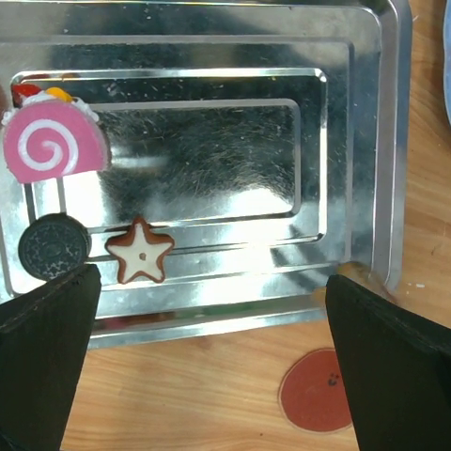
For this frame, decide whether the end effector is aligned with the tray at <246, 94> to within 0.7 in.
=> nope
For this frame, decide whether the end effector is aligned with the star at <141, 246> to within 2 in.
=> nope
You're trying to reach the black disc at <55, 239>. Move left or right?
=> left
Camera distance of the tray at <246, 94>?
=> approximately 11.7 in
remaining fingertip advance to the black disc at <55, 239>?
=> approximately 3.5 in
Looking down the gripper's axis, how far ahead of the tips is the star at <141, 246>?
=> approximately 3.7 in
